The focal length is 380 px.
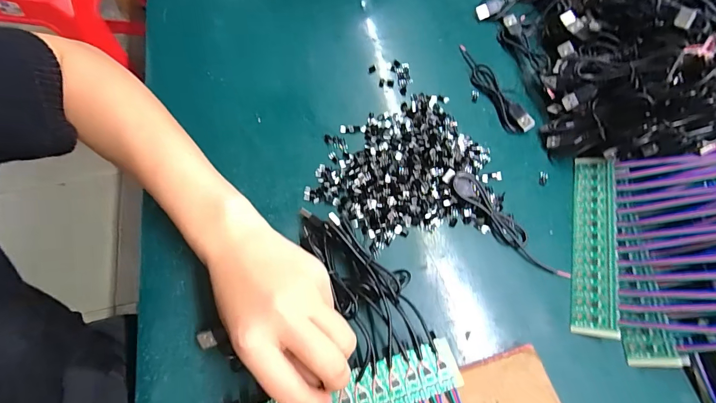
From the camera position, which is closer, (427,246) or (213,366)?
(213,366)

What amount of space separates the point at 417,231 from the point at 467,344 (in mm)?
99

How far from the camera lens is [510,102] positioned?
388mm

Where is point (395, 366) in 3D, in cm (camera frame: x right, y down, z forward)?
(2.7, 11.7, 26.9)

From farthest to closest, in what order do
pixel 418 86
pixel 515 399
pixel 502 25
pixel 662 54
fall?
pixel 502 25 → pixel 418 86 → pixel 662 54 → pixel 515 399

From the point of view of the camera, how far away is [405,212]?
334mm

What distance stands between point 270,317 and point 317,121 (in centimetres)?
21.8

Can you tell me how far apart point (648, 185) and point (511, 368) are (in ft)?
0.661

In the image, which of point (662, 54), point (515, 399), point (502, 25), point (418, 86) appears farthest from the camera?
point (502, 25)

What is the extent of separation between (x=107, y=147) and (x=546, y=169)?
1.252 feet

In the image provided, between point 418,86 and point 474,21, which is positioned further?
point 474,21

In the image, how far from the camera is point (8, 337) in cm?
20.2

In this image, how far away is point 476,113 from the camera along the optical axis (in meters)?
0.395

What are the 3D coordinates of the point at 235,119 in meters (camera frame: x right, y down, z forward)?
(-0.124, -0.083, 0.383)

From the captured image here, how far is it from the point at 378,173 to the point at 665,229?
0.235 meters

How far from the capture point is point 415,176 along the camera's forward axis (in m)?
0.345

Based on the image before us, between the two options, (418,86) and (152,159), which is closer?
(152,159)

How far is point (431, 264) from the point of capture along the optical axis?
322mm

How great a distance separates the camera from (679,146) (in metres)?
0.324

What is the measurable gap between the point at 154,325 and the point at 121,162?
126 mm

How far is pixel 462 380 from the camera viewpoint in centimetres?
26.7

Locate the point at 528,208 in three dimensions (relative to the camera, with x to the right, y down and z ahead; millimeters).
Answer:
(157, 6, 349)

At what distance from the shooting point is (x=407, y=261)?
320 millimetres
